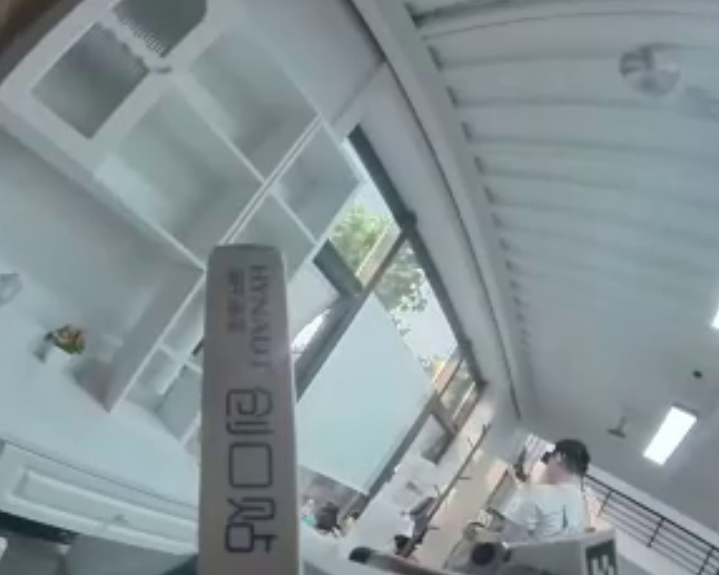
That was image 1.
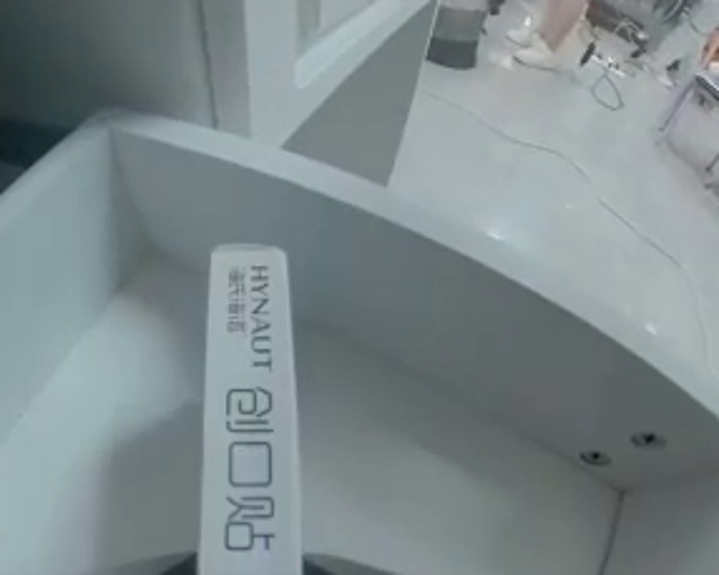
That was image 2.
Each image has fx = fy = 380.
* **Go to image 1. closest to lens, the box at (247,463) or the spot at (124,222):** the box at (247,463)
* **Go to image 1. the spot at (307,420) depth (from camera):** 7.6 feet
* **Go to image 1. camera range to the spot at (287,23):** 4.8 feet
